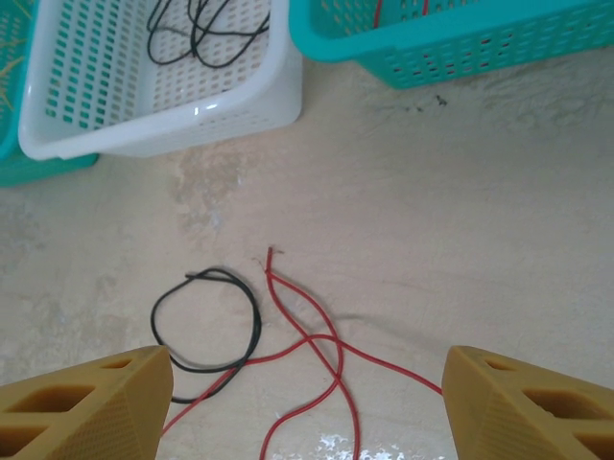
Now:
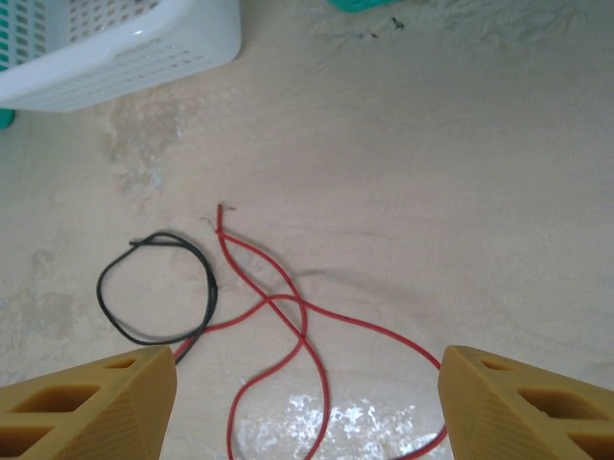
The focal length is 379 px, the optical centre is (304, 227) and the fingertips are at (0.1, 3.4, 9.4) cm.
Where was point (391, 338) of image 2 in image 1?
[424, 385]
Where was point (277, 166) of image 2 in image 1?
[325, 217]
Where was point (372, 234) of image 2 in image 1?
[409, 285]
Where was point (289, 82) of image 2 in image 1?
[340, 145]
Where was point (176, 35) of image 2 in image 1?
[250, 105]
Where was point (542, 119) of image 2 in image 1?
[573, 191]
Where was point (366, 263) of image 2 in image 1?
[402, 312]
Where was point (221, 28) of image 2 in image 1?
[286, 98]
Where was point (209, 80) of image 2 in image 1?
[270, 138]
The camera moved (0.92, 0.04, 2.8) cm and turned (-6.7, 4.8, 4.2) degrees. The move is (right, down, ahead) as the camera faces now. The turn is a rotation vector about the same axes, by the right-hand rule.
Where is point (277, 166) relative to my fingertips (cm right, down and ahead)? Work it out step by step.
Same point in image 1: (325, 217)
Lens distortion: small
With the camera's turn undone = (325, 217) rotated by (6.7, -4.8, -4.2) degrees = (291, 172)
Disparity in x = 291 - 277 = 14 px
Pixels from centre = 291 - 304 = -13 px
Depth = (focal length * move right - pixels from centre * move ahead) / disparity = (379 * 0.92 - (-13) * 2.8) / 14 = (348.68 - (-36.4)) / 14 = 385.08 / 14 = 27.5 cm
Right of the camera = (x - centre x) * depth / focal length = (277 - 304) * 27.5 / 379 = -2.0 cm
Down from the camera = (y - centre y) * depth / focal length = (166 - 227) * 27.5 / 379 = -4.4 cm
Offset = (right, down, depth) - fingertips = (-2.0, -4.4, 27.5) - (0.1, 3.4, 9.4) = (-2.1, -7.8, 18.1) cm
Between the fingers? no
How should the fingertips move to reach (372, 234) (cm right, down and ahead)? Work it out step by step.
Same point in image 1: (409, 285)
Lens distortion: small
With the camera's turn undone = (409, 285) rotated by (6.7, -4.8, -4.2) degrees = (377, 233)
Disparity in x = 377 - 372 = 5 px, too small to triangulate
Depth: about 24.5 cm
Right of the camera = (x - centre x) * depth / focal length = (372 - 304) * 24.5 / 379 = 4.4 cm
Down from the camera = (y - centre y) * depth / focal length = (234 - 227) * 24.5 / 379 = 0.5 cm
Offset = (right, down, depth) - fingertips = (4.4, 0.5, 24.5) - (0.1, 3.4, 9.4) = (4.3, -2.9, 15.1) cm
Between the fingers? no
